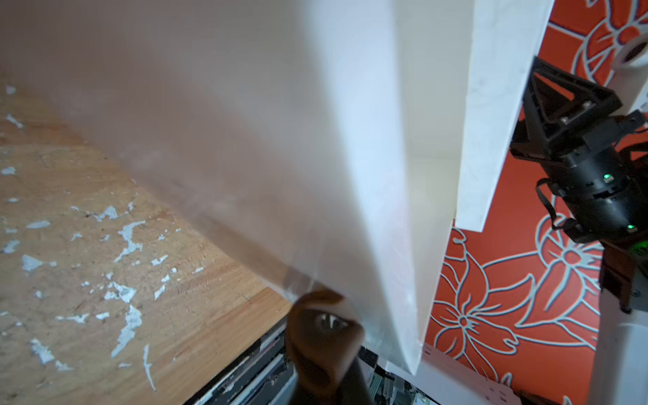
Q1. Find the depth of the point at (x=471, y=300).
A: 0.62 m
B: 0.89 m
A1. A

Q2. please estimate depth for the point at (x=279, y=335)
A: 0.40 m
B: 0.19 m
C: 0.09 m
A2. A

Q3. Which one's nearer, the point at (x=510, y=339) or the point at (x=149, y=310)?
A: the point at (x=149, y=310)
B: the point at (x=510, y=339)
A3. A

